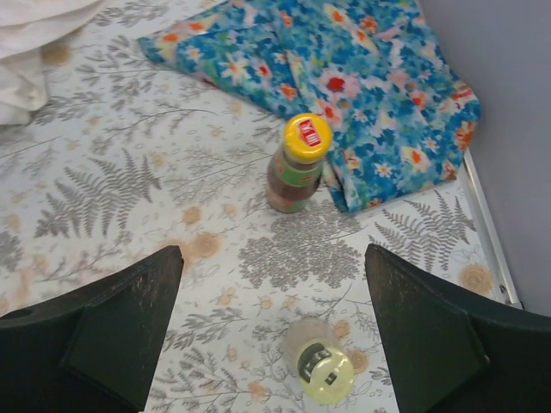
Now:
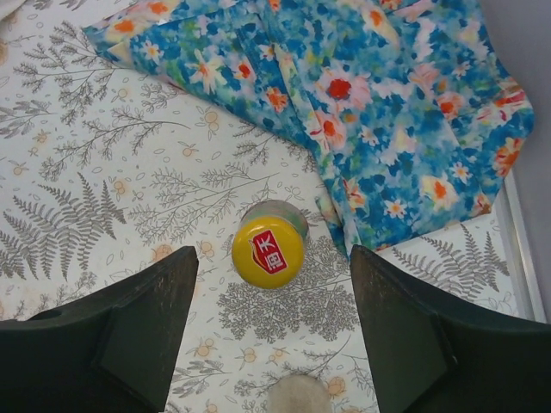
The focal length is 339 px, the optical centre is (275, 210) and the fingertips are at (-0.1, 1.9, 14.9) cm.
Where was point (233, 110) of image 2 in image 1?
[254, 99]
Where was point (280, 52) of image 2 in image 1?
[291, 56]
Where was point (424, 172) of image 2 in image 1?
[403, 144]
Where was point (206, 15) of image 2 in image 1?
[234, 30]
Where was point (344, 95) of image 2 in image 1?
[340, 89]
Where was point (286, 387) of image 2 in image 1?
[298, 331]
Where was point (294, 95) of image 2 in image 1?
[302, 87]
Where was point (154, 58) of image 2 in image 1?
[194, 58]
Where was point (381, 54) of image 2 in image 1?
[366, 60]
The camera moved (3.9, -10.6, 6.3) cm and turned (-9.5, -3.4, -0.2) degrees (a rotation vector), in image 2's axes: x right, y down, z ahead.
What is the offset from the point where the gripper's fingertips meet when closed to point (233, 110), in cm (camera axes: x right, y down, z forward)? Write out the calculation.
Same point in image 1: (254, 99)
Lens distortion: small
With the camera's turn undone = (254, 99) rotated by (9.5, 3.4, 0.2) degrees = (274, 33)
Disparity in y = 33 - 110 = -77 px
Pixels from centre = 33 - 210 = -177 px
Depth = (focal length * move down - pixels from centre * move ahead) / disparity = (339 * (-10.6) - (-177) * 6.3) / (-77) = (-3593.4 - (-1115.1)) / (-77) = -2478.3 / (-77) = 32.2 cm
Right of the camera = (x - centre x) * depth / focal length = (233 - 275) * 32.2 / 339 = -4.0 cm
Down from the camera = (y - centre y) * depth / focal length = (110 - 210) * 32.2 / 339 = -9.5 cm
From the fingertips = (right, down, depth) - fingertips = (-4.0, -9.5, 32.2) - (-0.1, 1.9, 14.9) = (-3.9, -11.4, 17.3) cm
Between the fingers? no
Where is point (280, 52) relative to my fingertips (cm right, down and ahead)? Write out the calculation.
Same point in image 1: (291, 56)
Lens distortion: small
With the camera's turn undone = (291, 56) rotated by (9.5, 3.4, 0.2) degrees = (315, -19)
Disparity in y = -19 - 52 = -71 px
Pixels from centre = -19 - 210 = -229 px
Depth = (focal length * move down - pixels from centre * move ahead) / disparity = (339 * (-10.6) - (-229) * 6.3) / (-71) = (-3593.4 - (-1442.7)) / (-71) = -2150.7 / (-71) = 30.3 cm
Right of the camera = (x - centre x) * depth / focal length = (280 - 275) * 30.3 / 339 = 0.4 cm
Down from the camera = (y - centre y) * depth / focal length = (52 - 210) * 30.3 / 339 = -14.1 cm
From the fingertips = (right, down, depth) - fingertips = (0.4, -14.1, 30.3) - (-0.1, 1.9, 14.9) = (0.5, -16.0, 15.4) cm
Between the fingers? no
